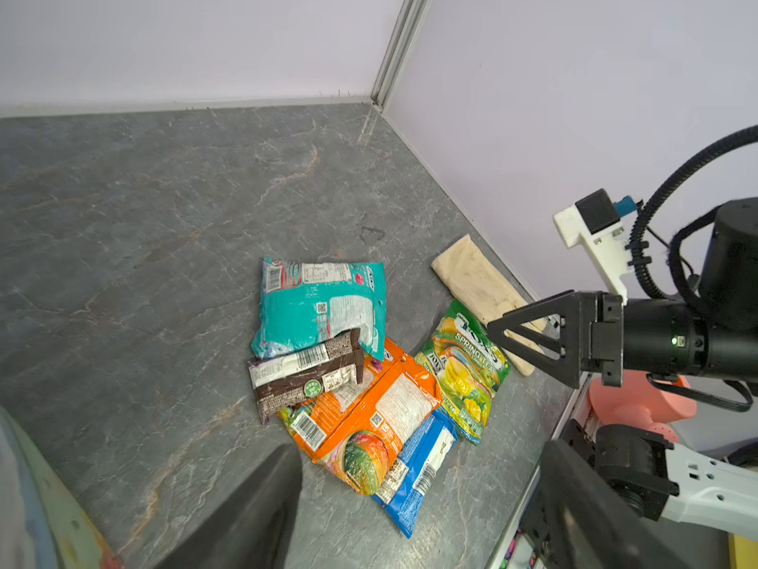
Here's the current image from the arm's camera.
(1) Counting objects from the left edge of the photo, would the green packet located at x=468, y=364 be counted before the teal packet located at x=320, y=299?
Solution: No
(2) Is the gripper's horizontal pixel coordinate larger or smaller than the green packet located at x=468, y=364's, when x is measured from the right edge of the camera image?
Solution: Larger
